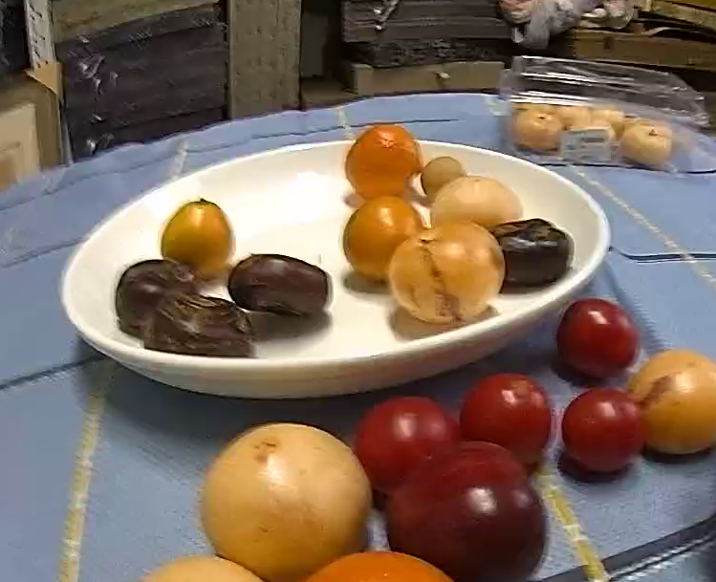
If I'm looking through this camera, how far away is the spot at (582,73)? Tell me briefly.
It's about 0.478 meters away.
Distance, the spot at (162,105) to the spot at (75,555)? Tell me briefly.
I'd say 1.303 meters.
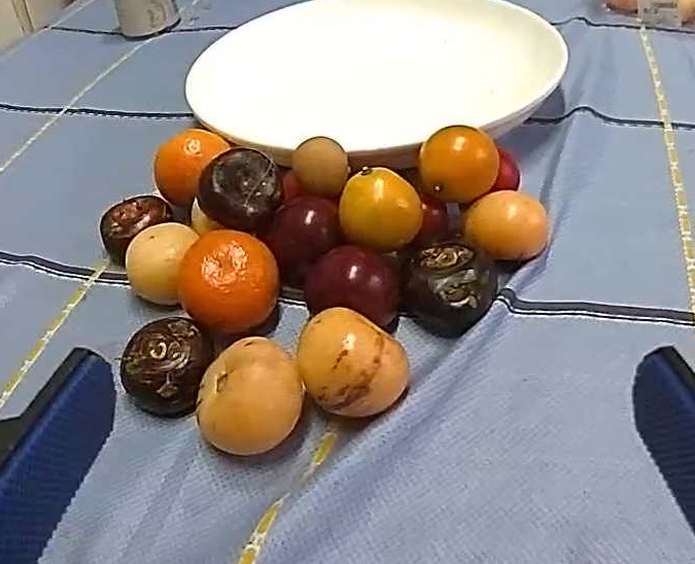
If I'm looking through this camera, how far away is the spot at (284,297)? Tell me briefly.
It's about 0.299 meters away.
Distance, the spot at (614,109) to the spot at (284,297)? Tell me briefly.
I'd say 0.253 meters.
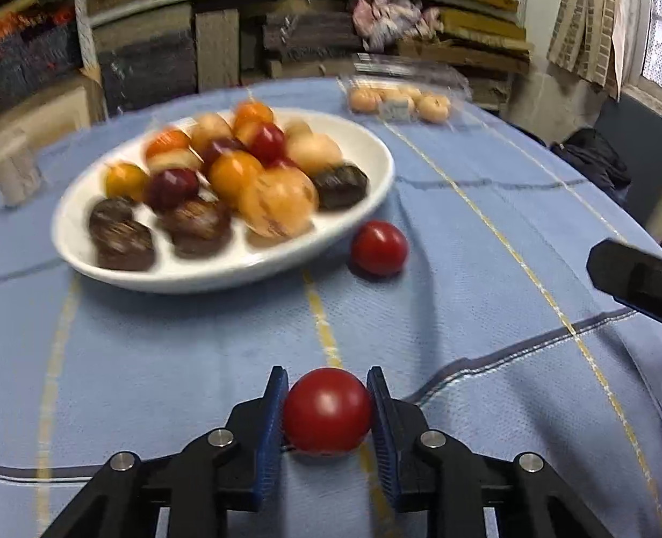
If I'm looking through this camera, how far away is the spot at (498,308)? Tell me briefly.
It's about 0.176 meters away.
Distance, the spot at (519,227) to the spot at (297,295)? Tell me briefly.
I'd say 0.189 meters.
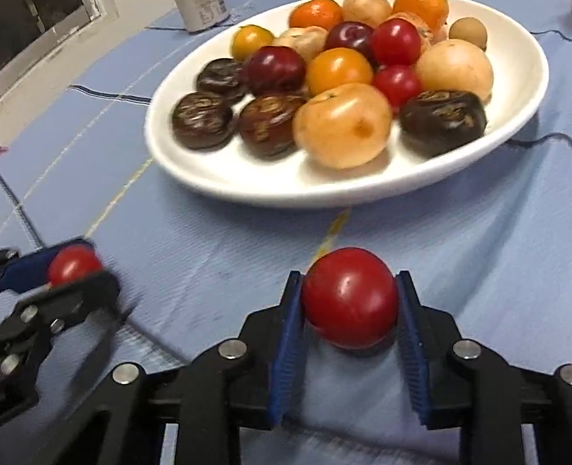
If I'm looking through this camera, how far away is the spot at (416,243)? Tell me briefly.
It's about 0.146 meters away.
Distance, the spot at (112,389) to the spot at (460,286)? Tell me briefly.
I'd say 0.124 meters.
